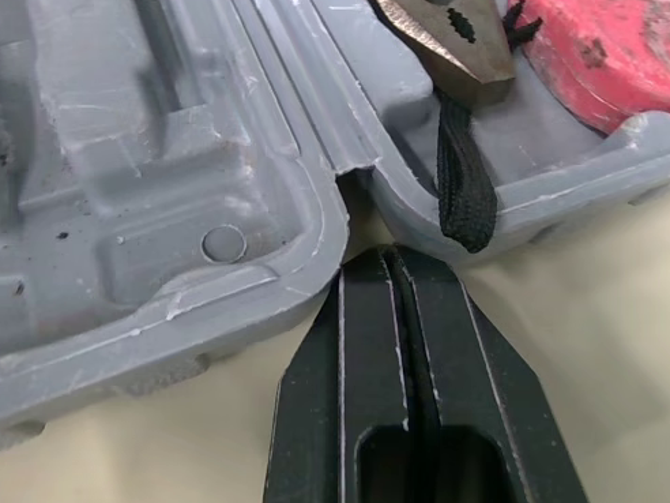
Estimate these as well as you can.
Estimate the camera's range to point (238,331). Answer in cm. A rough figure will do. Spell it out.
seven centimetres
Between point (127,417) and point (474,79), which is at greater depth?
point (474,79)
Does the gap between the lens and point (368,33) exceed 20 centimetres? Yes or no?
no
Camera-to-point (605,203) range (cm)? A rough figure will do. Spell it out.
nine centimetres
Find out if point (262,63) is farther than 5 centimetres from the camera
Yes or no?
yes
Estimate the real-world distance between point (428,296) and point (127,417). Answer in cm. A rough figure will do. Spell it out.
five centimetres
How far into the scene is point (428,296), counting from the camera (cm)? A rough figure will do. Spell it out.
eight centimetres
